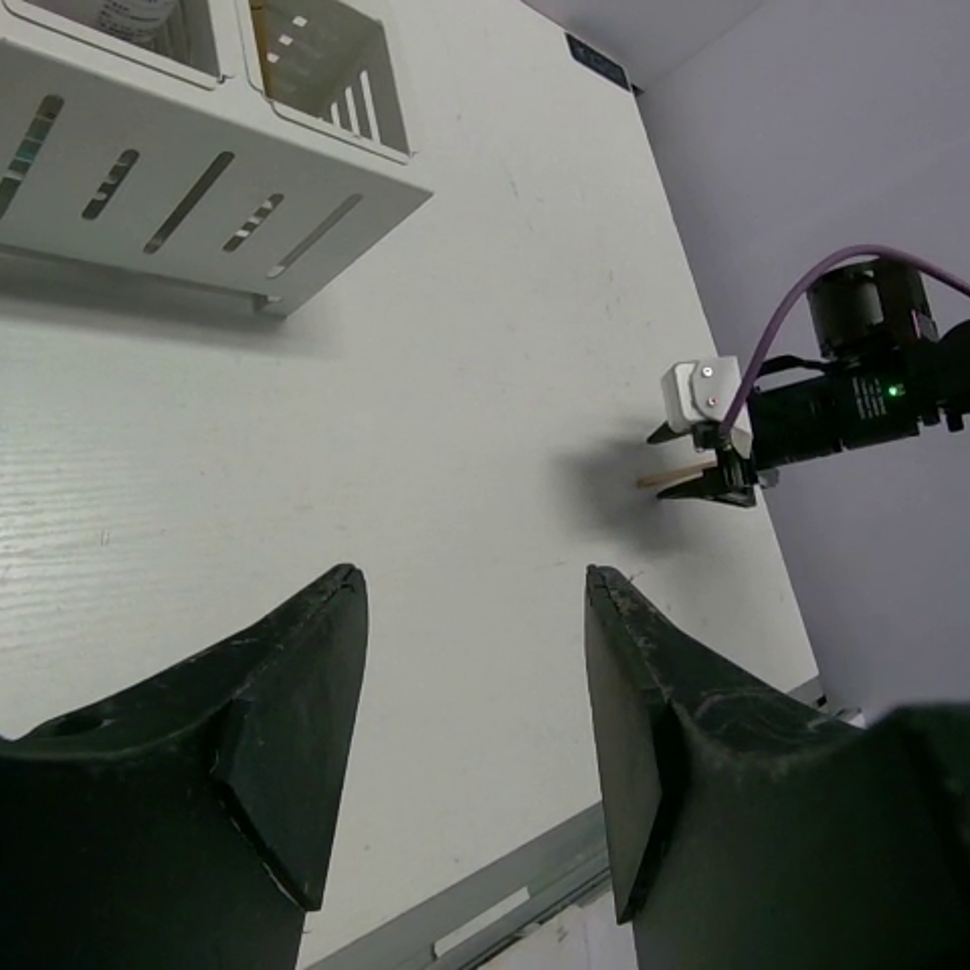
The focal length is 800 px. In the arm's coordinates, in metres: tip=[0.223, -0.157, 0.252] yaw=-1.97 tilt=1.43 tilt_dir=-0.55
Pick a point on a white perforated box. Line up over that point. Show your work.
White perforated box: at (69, 142)
Going straight down, the gripper lands at: (34, 740)
Error right in the picture ≈ -0.069 m, ignoring height (the point only appears right of the landing spot because of the viewpoint)
Error up in the picture ≈ 0.188 m
Picture right, in the arm's axes = (cos(yaw), sin(yaw)) = (cos(-1.97), sin(-1.97)) = (-0.389, -0.921)
Picture up, in the arm's axes = (-sin(yaw), cos(yaw)) = (0.921, -0.389)
Move = error right * picture right + error up * picture up = -0.069 * (-0.389, -0.921) + 0.188 * (0.921, -0.389) = (0.200, -0.010) m
Target = tip + move = (0.223, -0.157) + (0.200, -0.010) = (0.423, -0.167) m
Distance to move = sqrt(0.200^2 + (-0.010)^2) = 0.200 m
Lined up before moving (within 0.02 m)? 0.200 >= 0.02, so no
